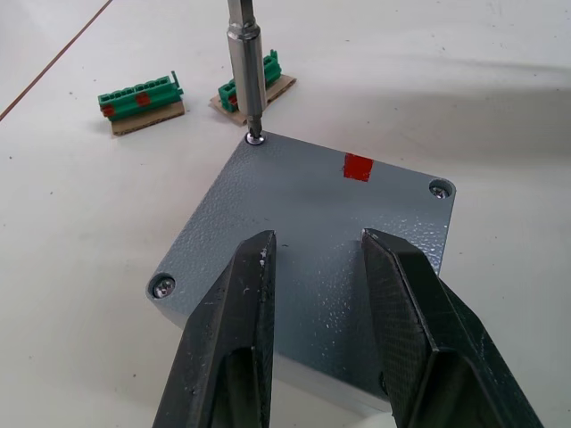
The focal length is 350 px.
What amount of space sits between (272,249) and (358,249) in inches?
1.10

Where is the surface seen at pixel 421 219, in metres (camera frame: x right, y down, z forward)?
(0.042, 0.002, 0.109)

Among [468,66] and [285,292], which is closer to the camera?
[285,292]

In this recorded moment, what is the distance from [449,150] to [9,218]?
0.25m

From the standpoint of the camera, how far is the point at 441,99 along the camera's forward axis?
0.717 feet

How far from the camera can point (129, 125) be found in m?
0.21

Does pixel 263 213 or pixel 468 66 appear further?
pixel 468 66

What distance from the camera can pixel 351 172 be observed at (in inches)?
4.67

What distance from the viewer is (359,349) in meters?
0.09

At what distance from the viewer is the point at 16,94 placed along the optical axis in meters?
0.25

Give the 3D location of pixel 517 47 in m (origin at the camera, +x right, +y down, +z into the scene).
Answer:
(0.160, -0.116, 0.242)

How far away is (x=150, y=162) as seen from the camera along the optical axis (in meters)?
0.20

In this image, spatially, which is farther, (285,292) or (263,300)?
(285,292)

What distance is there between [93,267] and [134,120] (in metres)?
0.09

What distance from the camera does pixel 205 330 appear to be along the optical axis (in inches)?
2.51

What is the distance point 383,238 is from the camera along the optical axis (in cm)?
9.0

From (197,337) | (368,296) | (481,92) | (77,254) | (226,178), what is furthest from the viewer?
(481,92)

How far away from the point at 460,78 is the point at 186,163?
184 millimetres

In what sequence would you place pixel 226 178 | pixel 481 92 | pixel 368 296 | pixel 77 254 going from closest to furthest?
1. pixel 368 296
2. pixel 226 178
3. pixel 77 254
4. pixel 481 92

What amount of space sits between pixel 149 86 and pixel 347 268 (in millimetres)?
174

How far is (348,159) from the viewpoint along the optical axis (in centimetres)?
12.2

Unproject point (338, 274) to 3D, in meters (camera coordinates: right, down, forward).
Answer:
(0.015, 0.017, 0.100)

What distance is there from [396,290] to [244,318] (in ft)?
0.10
